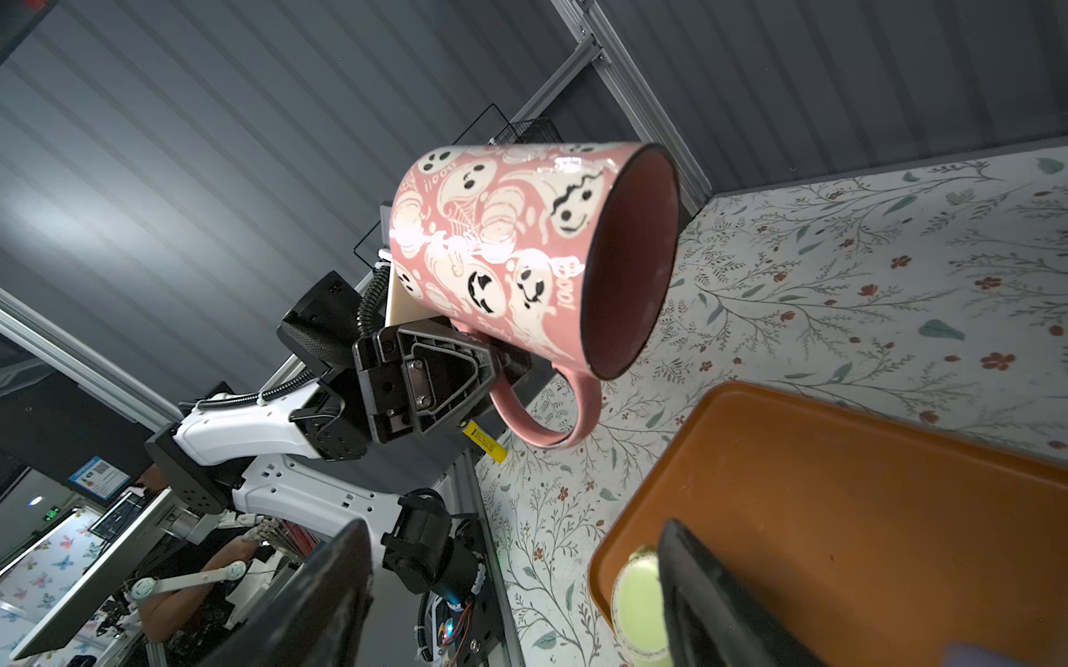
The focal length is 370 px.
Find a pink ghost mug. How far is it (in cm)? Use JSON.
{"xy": [532, 234], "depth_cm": 12.1}
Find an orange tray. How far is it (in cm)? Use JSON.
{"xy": [891, 533], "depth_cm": 25.9}
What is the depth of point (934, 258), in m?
0.366
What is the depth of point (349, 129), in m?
0.657
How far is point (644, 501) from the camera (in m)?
0.414
